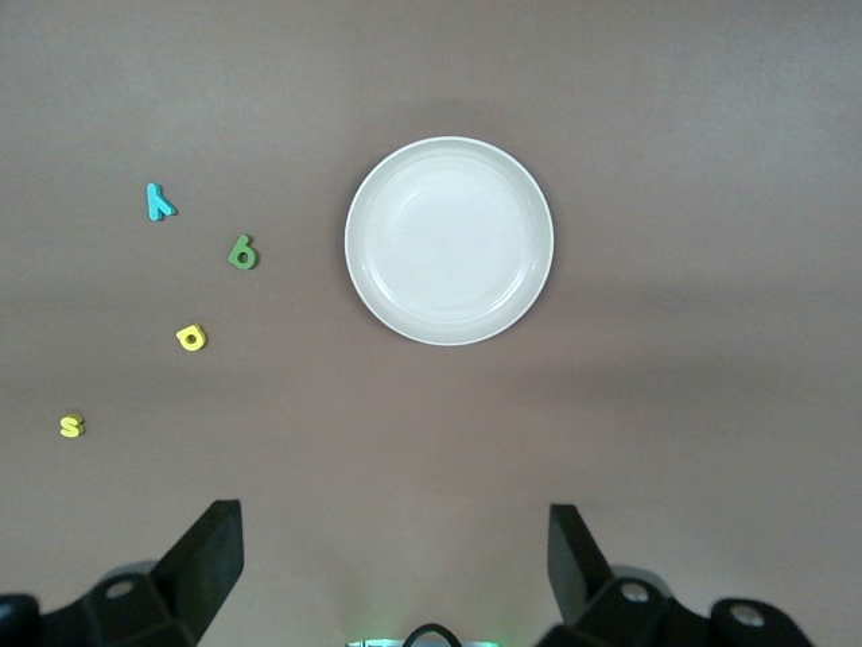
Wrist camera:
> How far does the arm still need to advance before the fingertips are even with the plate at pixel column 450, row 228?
~14.3 inches.
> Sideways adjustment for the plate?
1.2 inches to the right.
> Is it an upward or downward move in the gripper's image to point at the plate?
Up.
